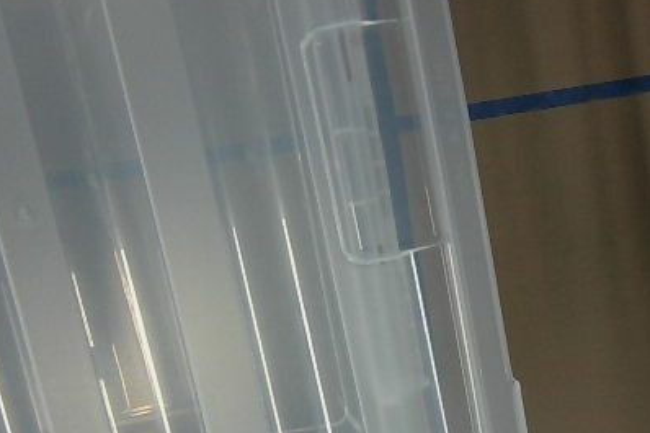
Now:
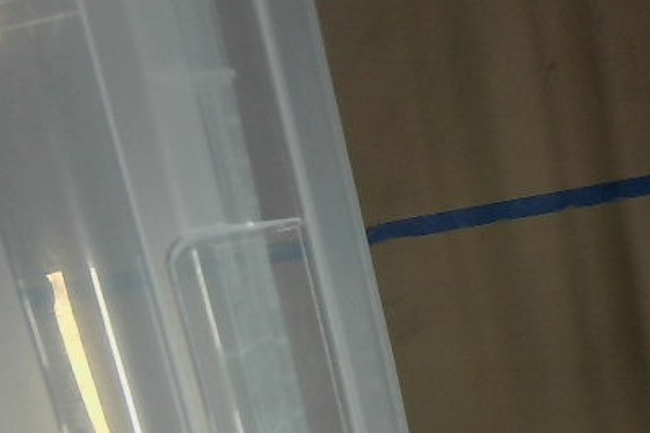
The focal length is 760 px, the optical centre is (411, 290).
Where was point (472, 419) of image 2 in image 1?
[506, 286]
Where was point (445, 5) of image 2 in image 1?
out of view
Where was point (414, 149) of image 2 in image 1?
[461, 46]
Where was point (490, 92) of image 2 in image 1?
out of view
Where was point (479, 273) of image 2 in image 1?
[514, 156]
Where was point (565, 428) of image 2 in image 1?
[586, 296]
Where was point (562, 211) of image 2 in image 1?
[587, 103]
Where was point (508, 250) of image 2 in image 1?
[540, 137]
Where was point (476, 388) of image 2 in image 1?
[509, 258]
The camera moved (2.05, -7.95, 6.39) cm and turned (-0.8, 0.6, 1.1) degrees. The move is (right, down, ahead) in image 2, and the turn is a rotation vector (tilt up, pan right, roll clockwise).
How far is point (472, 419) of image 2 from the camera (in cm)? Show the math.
Match in image 1: (506, 286)
Lens distortion: small
Without the rotation = (506, 286) rotated by (0.8, -0.6, -1.1) degrees = (498, 274)
Shift in y = 274 − 419 = -145 px
Pixels from centre = 274 − 290 = -16 px
Depth = (focal length × move down − pixels from centre × move ahead) ÷ shift = (760 × (-7.95) − (-16) × 6.39) ÷ (-145) = (-6042 − (-102.24)) ÷ (-145) = -5939.76 ÷ (-145) = 41.0 cm
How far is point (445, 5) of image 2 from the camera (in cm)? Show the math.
Match in image 1: out of view, so can't triangulate
Depth by eye ≈ 36.7 cm
